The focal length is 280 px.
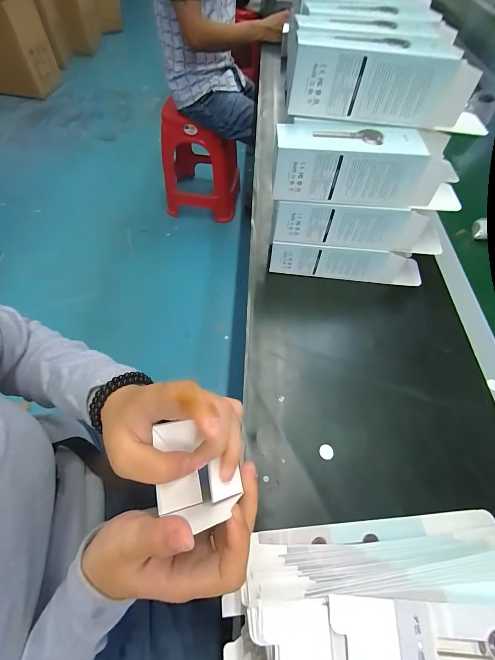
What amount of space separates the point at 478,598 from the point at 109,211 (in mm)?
1994

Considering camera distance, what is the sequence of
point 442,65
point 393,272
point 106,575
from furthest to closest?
1. point 393,272
2. point 442,65
3. point 106,575

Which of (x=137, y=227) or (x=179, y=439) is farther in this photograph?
(x=137, y=227)

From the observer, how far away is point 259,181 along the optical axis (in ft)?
1.815

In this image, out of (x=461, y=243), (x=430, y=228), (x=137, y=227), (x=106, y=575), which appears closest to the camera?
(x=106, y=575)

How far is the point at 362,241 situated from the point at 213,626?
0.558 meters

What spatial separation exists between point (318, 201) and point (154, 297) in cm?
182.9

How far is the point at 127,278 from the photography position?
190.6cm

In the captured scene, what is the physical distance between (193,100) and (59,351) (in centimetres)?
127.1

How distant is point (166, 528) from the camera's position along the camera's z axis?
0.506ft

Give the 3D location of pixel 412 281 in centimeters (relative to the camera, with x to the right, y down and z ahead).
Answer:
(25.5, -7.4, 43.0)

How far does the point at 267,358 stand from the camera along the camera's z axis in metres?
0.369

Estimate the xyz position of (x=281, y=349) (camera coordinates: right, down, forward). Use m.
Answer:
(0.047, 0.027, 0.379)

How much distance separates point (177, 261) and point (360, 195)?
1.707m

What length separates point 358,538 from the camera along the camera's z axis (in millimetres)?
269

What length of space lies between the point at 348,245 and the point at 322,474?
0.950ft

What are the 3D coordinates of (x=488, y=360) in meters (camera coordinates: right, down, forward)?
(0.315, 0.040, 0.364)

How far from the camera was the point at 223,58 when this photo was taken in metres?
1.068

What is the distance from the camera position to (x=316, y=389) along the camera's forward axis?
0.349 m

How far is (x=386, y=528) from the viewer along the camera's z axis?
27.2 cm

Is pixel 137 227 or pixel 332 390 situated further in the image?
pixel 137 227

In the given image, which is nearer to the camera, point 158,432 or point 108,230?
point 158,432

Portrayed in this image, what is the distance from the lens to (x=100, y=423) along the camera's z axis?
8.99 inches
